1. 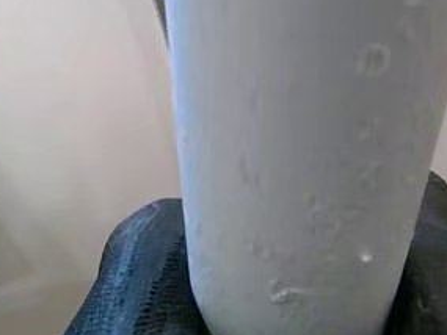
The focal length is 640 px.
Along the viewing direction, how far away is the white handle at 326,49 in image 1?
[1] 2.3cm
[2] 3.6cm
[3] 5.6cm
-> [3] 5.6cm
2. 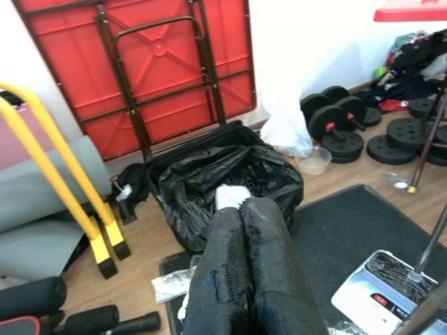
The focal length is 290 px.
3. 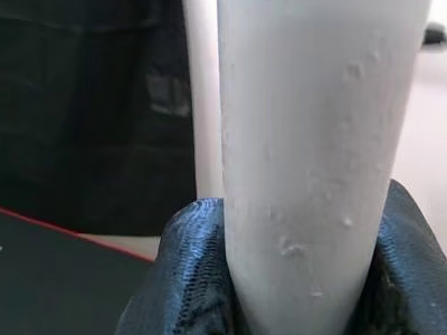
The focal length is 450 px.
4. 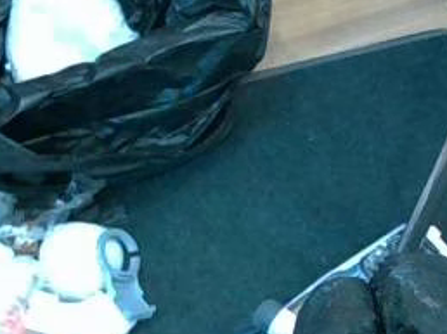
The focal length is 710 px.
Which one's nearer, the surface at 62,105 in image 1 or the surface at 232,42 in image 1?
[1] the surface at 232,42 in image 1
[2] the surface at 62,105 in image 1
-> [1] the surface at 232,42 in image 1
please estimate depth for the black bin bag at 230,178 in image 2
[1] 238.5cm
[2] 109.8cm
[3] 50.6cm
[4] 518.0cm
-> [2] 109.8cm
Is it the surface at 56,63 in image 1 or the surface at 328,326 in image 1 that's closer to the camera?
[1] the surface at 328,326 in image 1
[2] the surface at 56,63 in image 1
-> [1] the surface at 328,326 in image 1
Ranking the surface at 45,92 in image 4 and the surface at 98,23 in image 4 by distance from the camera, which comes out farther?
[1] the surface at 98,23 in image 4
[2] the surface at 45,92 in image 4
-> [1] the surface at 98,23 in image 4
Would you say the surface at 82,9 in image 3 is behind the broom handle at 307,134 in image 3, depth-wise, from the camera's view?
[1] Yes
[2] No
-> [1] Yes
